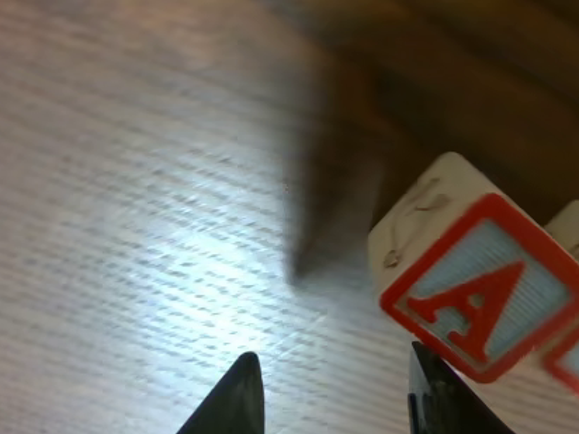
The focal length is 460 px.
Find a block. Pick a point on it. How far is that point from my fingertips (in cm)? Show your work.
Where the fingertips would meet: at (322, 387), depth ≈ 9.5 cm
Block: at (482, 285), depth ≈ 8.0 cm
Ahead = object depth - fingertip depth = 8.0 - 9.5 = -1.5 cm
Right of the fingertips ≈ 2.8 cm
Down from the fingertips ≈ -2.3 cm
Distance = √(ahead² + right² + down²) = √((-1.5)² + 2.8² + (-2.3)²) = 3.9 cm
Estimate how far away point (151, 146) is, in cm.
10.4
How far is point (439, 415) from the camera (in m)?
0.070
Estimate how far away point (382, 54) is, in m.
0.095
